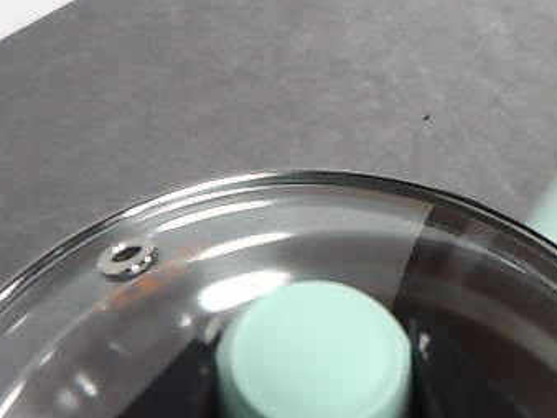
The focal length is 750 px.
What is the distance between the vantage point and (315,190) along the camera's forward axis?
0.195 meters

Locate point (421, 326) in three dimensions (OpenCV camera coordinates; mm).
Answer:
(22, 18, 116)

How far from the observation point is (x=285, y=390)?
108mm

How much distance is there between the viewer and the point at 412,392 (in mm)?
108

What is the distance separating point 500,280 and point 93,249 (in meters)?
0.098

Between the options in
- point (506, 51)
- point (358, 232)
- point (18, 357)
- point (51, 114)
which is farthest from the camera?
point (506, 51)

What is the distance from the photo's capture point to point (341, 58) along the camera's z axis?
0.505 meters

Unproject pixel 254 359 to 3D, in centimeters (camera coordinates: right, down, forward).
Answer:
(-0.3, 2.2, 11.1)

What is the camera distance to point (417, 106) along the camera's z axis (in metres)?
0.467

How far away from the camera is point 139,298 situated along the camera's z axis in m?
0.181

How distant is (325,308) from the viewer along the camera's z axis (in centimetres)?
11.7

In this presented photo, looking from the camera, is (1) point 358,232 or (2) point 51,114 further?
(2) point 51,114

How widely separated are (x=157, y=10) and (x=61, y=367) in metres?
0.423

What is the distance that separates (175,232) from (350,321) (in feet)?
0.268

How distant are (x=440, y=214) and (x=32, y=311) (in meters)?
0.100

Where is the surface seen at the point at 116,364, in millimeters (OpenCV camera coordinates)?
(-37, 35, 175)

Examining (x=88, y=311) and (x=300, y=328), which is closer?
(x=300, y=328)

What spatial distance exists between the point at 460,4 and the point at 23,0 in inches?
12.46

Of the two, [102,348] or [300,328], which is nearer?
[300,328]

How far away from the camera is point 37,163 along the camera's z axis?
0.438m

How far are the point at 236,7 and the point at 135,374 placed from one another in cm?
42.2

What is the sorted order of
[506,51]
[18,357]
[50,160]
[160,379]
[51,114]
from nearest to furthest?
[160,379]
[18,357]
[50,160]
[51,114]
[506,51]

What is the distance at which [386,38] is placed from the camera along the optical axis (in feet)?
1.711
